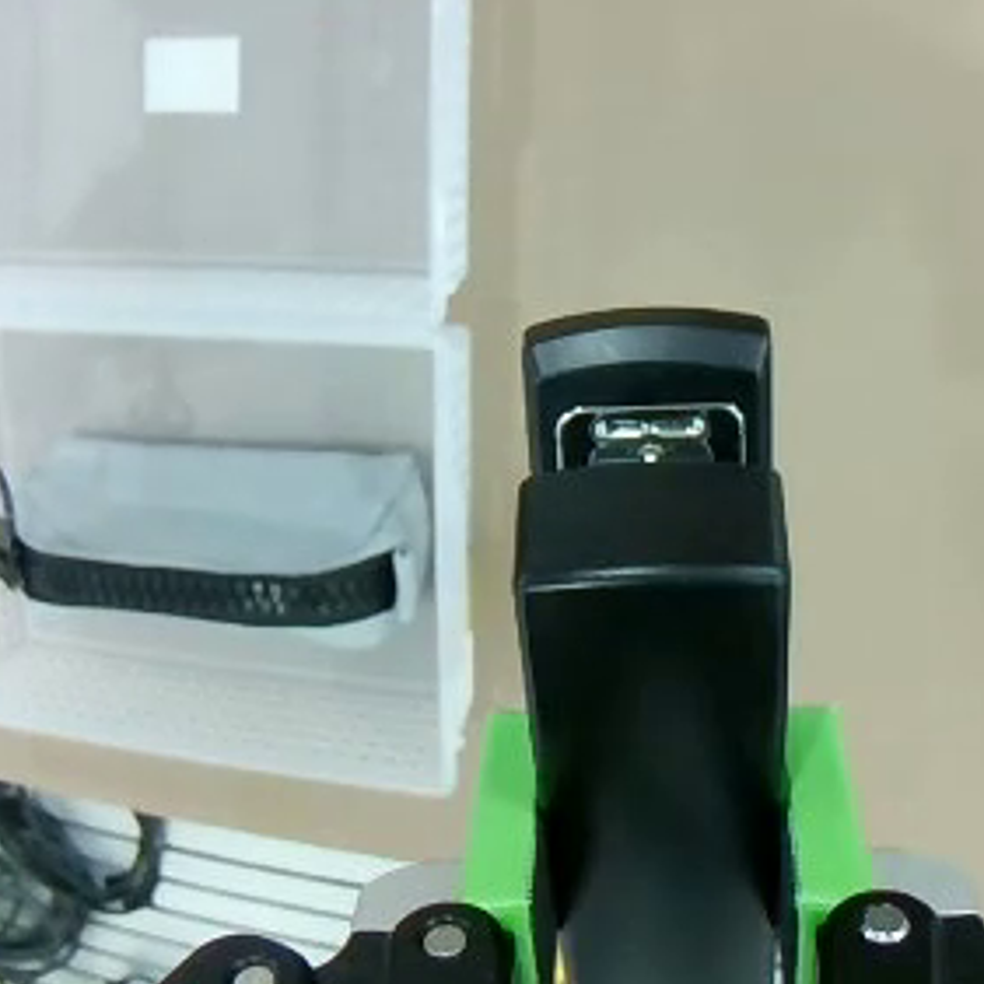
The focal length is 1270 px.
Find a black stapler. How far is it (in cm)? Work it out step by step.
Location: (649, 621)
Edges: (533, 741), (785, 735)
Span in the image = √((785 − 533)² + (741 − 735)²) = 252 px
Real span ≈ 2.4 cm
Depth = focal length × real span / span in the image = 1270 × 2.4 / 252 = 12.1 cm
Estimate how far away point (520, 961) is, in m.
0.110
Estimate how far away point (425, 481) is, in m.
0.590
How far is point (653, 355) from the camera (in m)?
0.144
